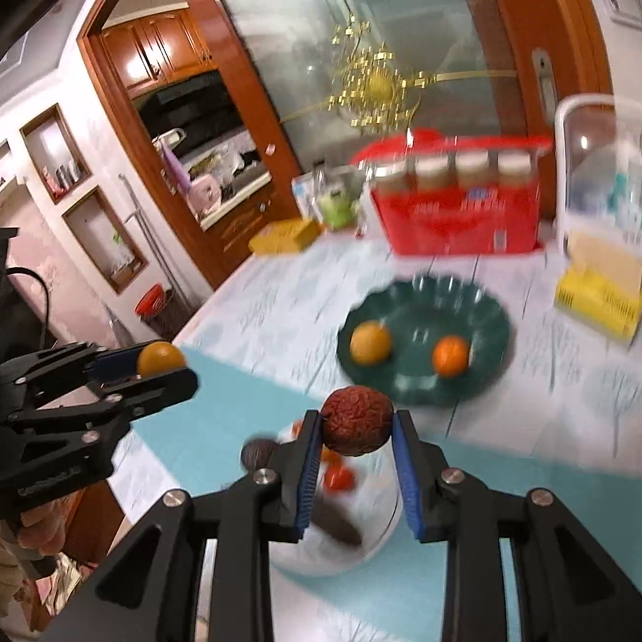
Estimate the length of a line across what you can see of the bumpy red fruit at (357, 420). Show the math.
True size ~ 2.9 cm
Edges: (357, 385), (357, 456)
Apparent size = 456 - 385 = 71 px
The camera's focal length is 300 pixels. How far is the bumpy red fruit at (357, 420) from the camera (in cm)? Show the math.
Depth = focal length * true size / apparent size = 300 * 2.9 / 71 = 12.3 cm
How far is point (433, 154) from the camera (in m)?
0.399
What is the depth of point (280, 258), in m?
0.747
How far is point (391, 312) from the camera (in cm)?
46.9
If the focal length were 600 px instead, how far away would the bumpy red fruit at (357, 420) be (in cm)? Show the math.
Depth = focal length * true size / apparent size = 600 * 2.9 / 71 = 24.5 cm
